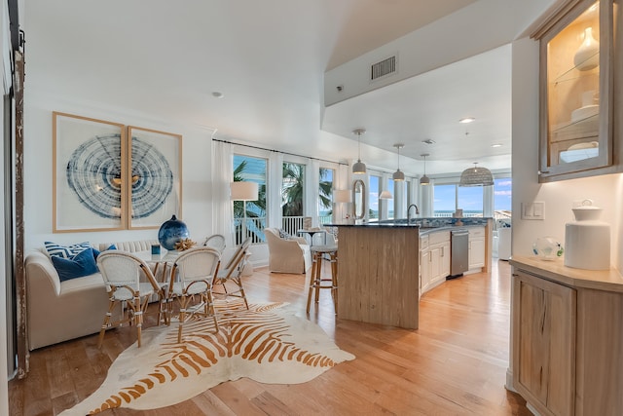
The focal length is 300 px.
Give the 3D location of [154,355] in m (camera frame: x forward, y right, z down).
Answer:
(2.43, -1.29, 1.21)

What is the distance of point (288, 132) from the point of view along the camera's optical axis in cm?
515

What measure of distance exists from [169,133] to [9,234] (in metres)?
2.91

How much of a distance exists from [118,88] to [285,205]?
4.06m

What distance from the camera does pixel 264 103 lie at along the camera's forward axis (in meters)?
3.80

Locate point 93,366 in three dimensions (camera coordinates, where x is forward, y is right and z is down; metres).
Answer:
(2.28, -1.67, 1.22)

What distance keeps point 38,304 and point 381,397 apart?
289 centimetres

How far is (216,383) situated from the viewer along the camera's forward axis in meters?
2.04

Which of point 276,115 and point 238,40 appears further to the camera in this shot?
point 276,115

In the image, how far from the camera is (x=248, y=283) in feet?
15.7

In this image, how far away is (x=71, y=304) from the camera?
2.71 metres

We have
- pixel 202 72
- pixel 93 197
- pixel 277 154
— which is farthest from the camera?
pixel 277 154

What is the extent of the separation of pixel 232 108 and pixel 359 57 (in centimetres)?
200

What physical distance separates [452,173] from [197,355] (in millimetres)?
10012

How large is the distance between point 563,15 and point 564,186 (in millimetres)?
983

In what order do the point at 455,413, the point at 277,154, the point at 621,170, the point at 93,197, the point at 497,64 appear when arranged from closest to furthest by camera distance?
1. the point at 621,170
2. the point at 455,413
3. the point at 497,64
4. the point at 93,197
5. the point at 277,154

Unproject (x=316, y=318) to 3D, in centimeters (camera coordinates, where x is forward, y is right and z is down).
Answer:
(326, 6, 121)

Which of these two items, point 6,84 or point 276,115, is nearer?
point 6,84

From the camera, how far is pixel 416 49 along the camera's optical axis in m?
2.36

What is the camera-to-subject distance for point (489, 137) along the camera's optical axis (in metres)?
4.45

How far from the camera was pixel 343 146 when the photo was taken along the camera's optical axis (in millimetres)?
6406

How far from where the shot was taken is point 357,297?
324cm

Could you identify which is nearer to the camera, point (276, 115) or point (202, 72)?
point (202, 72)
